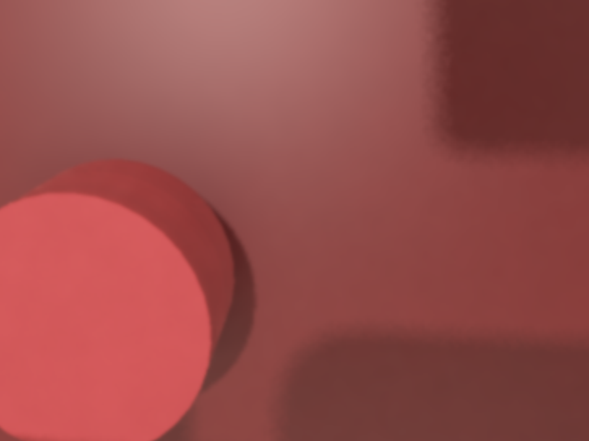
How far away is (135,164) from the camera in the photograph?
0.183m

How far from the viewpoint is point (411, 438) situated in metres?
0.198

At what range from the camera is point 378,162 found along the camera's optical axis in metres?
0.184

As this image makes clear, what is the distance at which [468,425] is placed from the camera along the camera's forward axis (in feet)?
0.644

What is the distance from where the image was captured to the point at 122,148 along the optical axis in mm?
186

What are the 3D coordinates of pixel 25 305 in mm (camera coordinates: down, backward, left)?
(16, -157, 50)

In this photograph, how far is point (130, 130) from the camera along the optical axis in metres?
0.185

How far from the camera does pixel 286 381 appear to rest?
0.196 m

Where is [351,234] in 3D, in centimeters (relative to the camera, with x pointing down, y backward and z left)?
(0.3, -18.8, -1.2)

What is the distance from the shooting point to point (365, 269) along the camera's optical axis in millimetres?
189
